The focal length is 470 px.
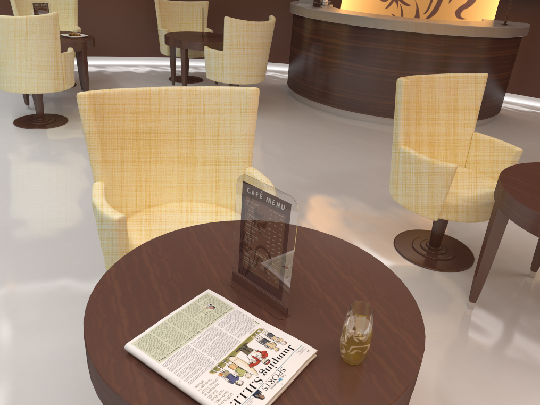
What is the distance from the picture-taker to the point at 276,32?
24.5 ft

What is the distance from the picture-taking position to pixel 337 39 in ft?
16.9

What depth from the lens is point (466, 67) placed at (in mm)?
4980

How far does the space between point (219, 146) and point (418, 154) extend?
1033mm

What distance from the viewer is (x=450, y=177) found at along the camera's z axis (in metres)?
2.33

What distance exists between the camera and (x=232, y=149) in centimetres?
211

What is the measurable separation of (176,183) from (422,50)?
3645 millimetres

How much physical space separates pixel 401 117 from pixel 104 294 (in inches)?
70.7

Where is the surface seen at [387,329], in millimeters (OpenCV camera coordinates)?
(296, 321, 1193)

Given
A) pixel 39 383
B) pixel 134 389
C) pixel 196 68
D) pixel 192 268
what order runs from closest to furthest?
pixel 134 389 < pixel 192 268 < pixel 39 383 < pixel 196 68

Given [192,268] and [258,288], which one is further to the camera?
[192,268]

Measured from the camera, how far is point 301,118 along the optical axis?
5.25 m

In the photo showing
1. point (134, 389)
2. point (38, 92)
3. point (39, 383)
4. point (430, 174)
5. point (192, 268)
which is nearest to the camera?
point (134, 389)

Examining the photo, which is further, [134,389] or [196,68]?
[196,68]

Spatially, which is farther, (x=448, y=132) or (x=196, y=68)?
(x=196, y=68)

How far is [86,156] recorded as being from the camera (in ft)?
12.6

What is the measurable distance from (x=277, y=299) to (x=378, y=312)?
0.27 m

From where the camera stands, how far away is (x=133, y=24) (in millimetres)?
7049

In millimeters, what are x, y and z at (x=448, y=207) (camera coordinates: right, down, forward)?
(933, 25, 2462)

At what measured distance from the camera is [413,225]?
317cm

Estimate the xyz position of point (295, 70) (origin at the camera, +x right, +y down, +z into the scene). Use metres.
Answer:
(0.32, -1.65, 5.90)

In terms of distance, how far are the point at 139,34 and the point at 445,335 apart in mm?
6487

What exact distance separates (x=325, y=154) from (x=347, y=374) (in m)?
3.34
